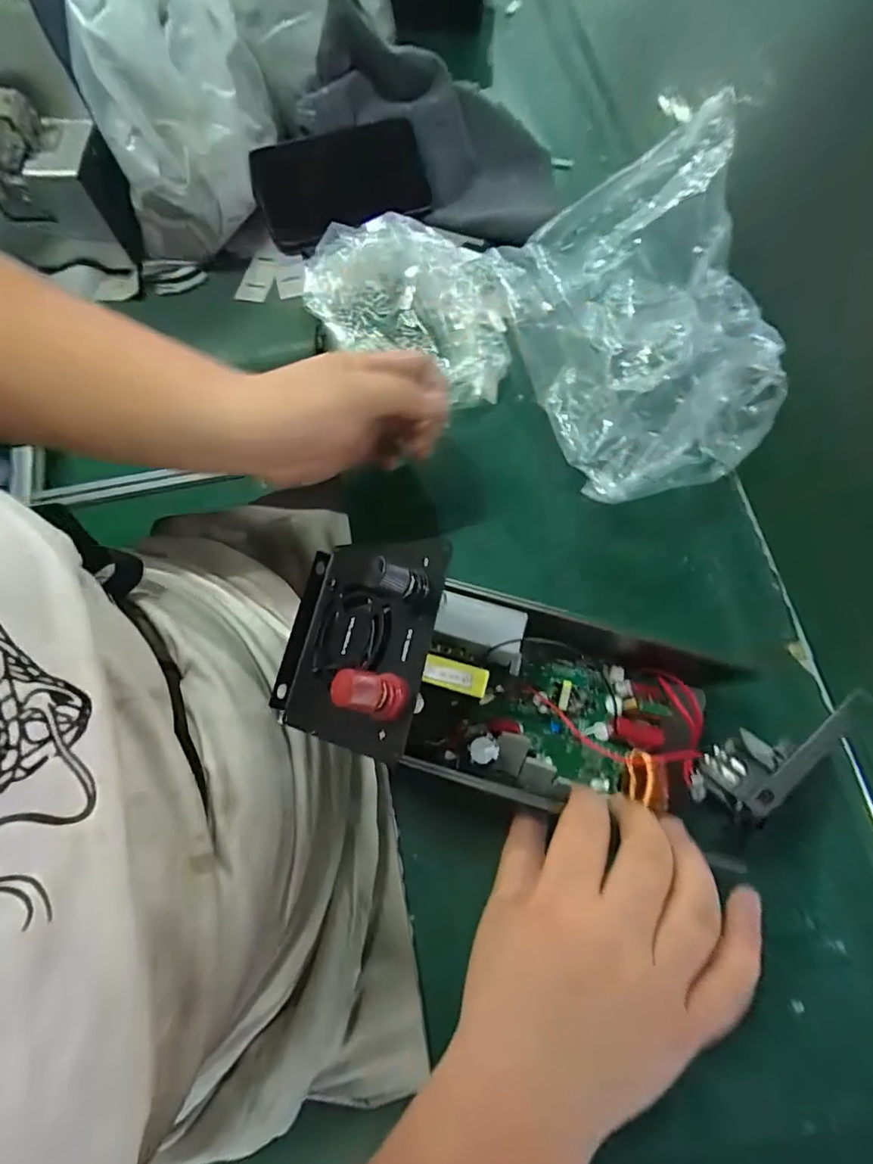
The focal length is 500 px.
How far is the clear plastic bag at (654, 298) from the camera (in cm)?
36.1
